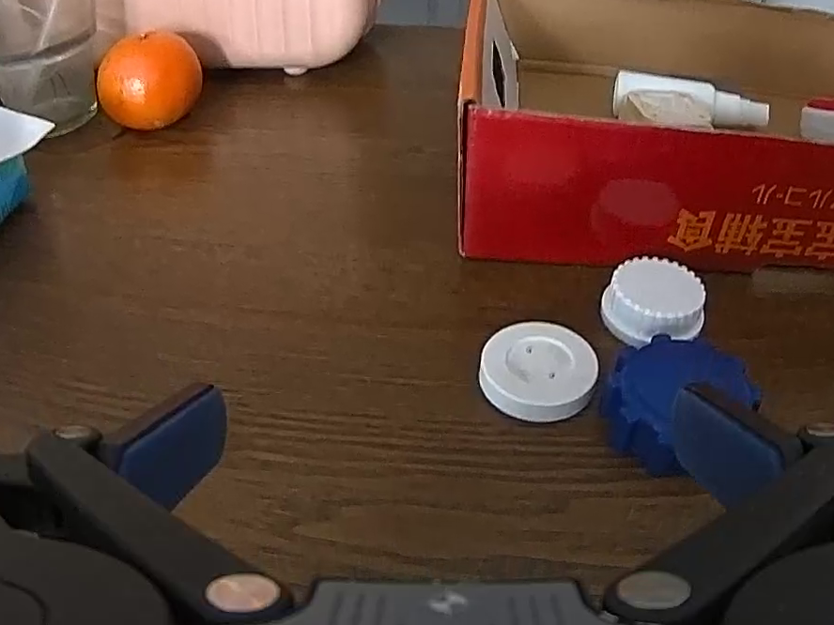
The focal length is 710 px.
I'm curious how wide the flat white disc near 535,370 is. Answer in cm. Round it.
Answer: Roughly 4 cm
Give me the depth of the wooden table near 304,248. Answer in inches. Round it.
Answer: Roughly 12 in
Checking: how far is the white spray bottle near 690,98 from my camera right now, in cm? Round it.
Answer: Roughly 37 cm
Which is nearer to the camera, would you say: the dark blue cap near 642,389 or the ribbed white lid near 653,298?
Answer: The dark blue cap
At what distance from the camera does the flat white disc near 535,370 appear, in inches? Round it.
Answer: Roughly 9 in
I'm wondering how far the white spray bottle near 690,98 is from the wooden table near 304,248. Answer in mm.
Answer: Roughly 221 mm
